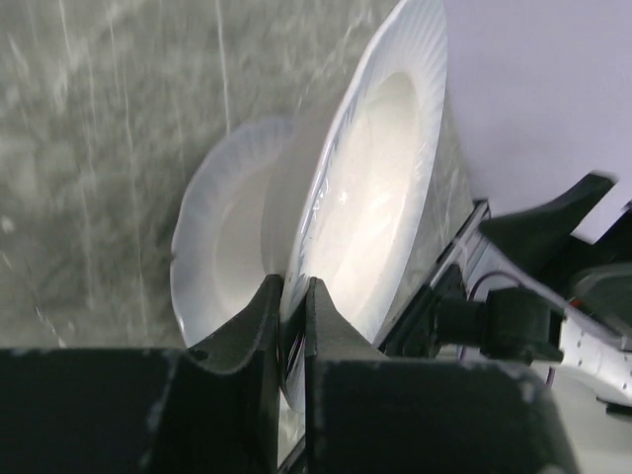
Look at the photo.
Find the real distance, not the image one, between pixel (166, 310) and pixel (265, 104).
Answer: It comes to 18.1 cm.
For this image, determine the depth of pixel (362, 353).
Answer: Roughly 7.7 cm from the viewpoint.
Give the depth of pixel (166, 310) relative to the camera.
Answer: It's roughly 25.0 cm from the lens.
